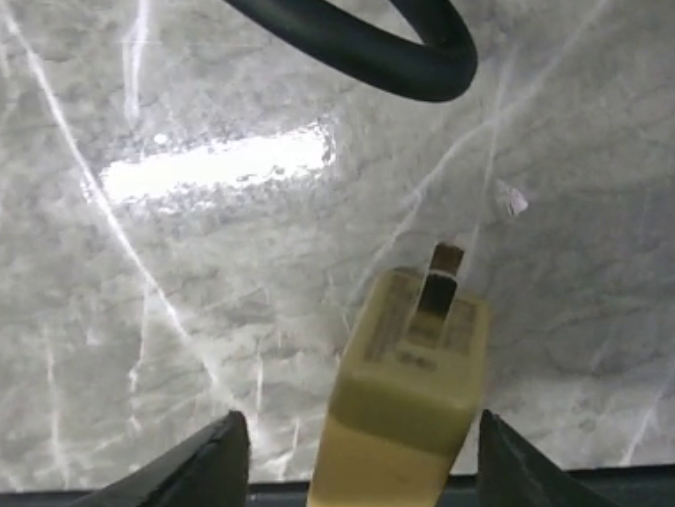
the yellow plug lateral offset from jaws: Right 9 mm
